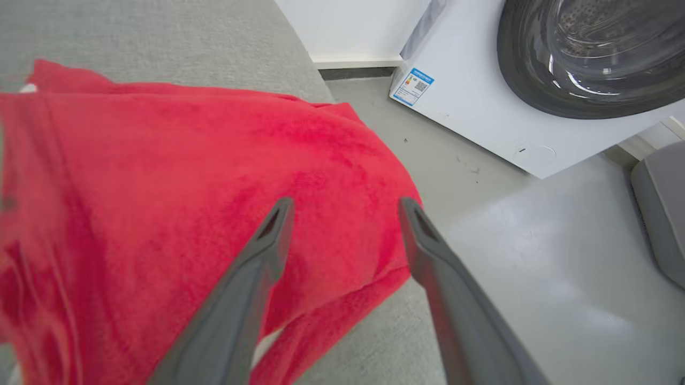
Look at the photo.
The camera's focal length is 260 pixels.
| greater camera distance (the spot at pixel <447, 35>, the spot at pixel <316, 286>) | the spot at pixel <447, 35> |
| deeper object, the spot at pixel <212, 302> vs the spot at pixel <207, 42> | the spot at pixel <207, 42> |
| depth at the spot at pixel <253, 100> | 16 centimetres |
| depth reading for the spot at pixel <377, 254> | 16 centimetres |
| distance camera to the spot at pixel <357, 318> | 15 centimetres |
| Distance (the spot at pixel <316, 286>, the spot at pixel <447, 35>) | 66 centimetres |
